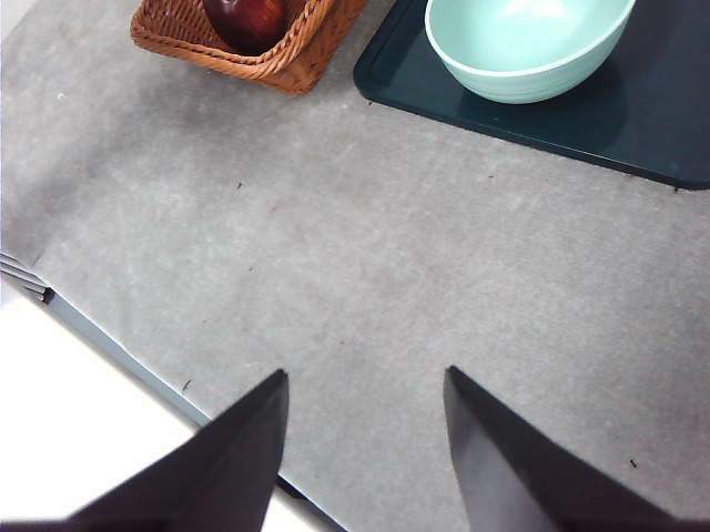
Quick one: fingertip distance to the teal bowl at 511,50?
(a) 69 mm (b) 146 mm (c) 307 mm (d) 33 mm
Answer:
c
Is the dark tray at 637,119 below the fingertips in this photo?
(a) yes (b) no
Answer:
b
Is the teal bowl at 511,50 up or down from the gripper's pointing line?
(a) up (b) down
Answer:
a
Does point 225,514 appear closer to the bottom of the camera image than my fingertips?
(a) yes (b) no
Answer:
a
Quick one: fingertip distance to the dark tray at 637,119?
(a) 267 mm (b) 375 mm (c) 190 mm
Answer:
a
